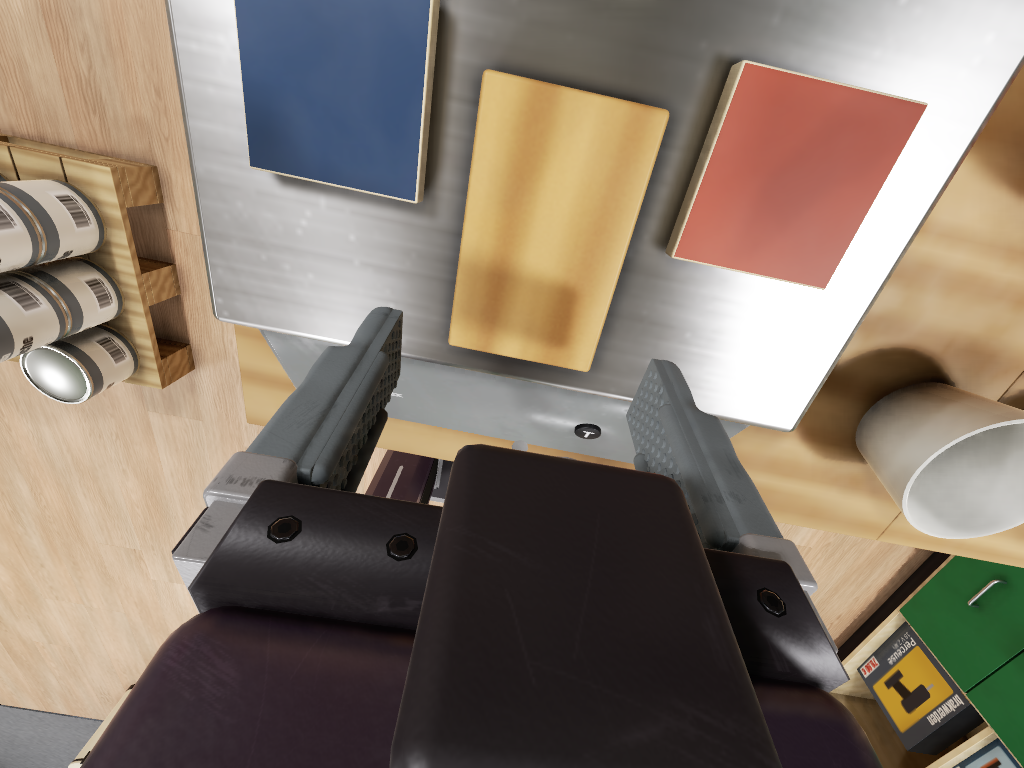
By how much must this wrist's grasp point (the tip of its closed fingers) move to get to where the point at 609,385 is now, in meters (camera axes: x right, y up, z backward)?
(0.048, -0.007, -0.068)

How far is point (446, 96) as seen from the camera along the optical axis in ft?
0.553

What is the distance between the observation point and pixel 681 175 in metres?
0.177

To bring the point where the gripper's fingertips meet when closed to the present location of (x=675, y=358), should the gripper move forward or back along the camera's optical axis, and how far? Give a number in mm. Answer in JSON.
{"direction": "forward", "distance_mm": 58}

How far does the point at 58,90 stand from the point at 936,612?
9.856 feet

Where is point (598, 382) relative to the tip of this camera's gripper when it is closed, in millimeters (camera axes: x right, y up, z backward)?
(42, -6, -67)

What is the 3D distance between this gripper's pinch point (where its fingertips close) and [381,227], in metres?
0.097

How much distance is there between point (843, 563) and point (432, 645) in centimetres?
217.1

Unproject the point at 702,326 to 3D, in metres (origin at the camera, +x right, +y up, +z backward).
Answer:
(0.093, 0.028, -0.208)

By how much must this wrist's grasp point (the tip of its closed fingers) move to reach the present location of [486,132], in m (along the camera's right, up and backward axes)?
(-0.013, 0.088, -0.003)

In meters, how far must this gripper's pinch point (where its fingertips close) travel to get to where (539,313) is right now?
0.044

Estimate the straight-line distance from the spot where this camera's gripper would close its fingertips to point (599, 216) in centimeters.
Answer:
7.1

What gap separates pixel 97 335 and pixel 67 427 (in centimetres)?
70.5

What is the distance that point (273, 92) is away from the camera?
0.161 m

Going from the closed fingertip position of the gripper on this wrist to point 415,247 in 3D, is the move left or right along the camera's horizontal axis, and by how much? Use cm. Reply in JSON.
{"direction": "left", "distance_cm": 4.9}

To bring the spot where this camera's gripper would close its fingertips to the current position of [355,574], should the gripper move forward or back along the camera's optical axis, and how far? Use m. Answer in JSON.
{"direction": "back", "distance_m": 0.097}

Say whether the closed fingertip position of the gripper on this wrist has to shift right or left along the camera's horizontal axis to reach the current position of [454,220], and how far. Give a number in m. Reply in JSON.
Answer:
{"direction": "left", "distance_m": 0.030}

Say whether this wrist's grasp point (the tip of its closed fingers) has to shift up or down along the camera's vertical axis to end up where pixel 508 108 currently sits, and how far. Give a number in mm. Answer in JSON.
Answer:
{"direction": "up", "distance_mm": 95}

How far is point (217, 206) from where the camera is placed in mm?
193

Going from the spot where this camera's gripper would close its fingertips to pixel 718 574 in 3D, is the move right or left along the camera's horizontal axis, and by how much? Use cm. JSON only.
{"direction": "right", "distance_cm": 3.1}
